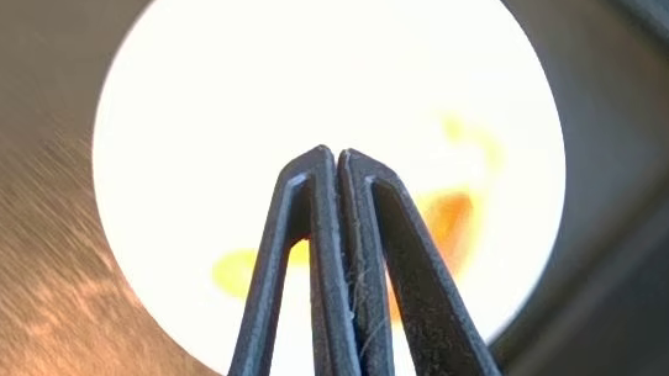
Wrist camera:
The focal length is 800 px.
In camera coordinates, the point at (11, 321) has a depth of 0.250 metres.
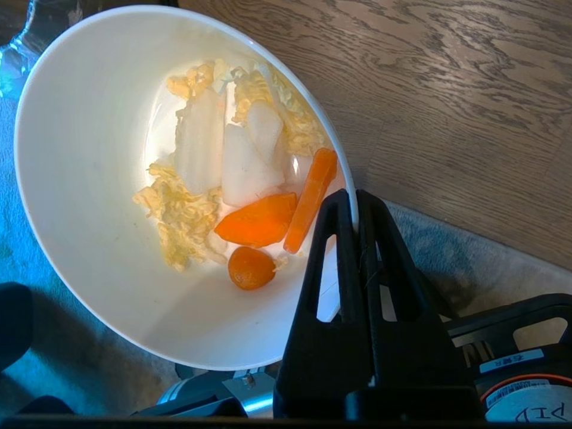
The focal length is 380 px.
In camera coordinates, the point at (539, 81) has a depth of 0.611 metres.
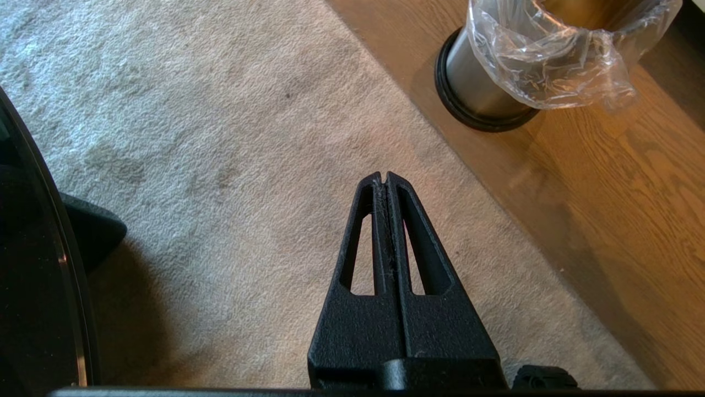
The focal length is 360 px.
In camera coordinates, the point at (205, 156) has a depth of 0.686 metres.
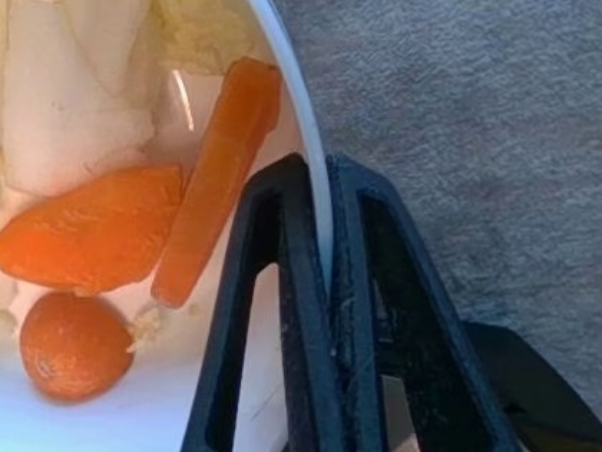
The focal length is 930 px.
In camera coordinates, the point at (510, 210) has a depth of 0.792 metres.
